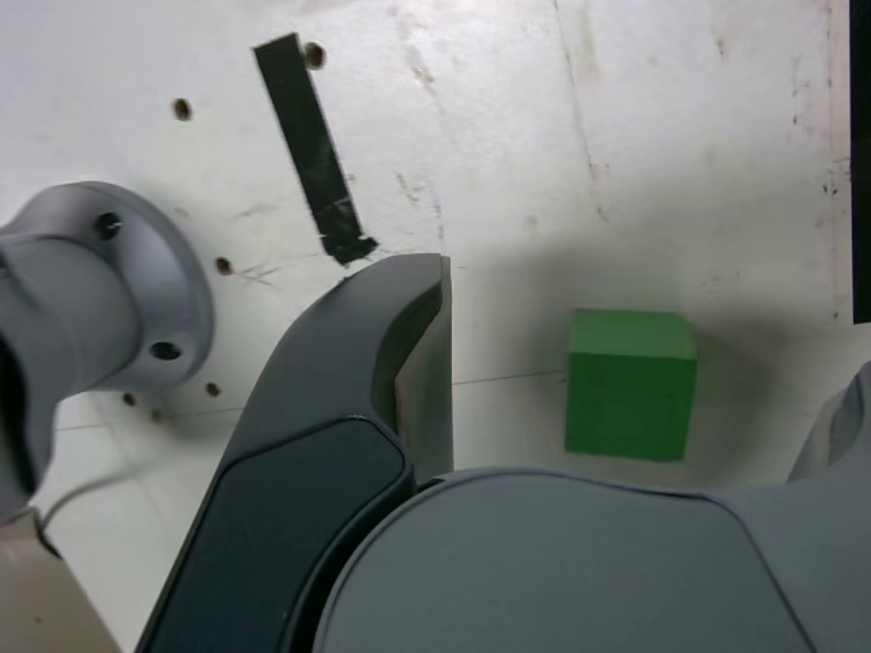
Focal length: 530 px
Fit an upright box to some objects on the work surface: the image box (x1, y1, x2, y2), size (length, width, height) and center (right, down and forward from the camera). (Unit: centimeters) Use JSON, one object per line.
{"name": "green cube", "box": [565, 310, 697, 461], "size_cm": [4.1, 3.9, 4.1], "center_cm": [6.9, 1.8, 19.5]}

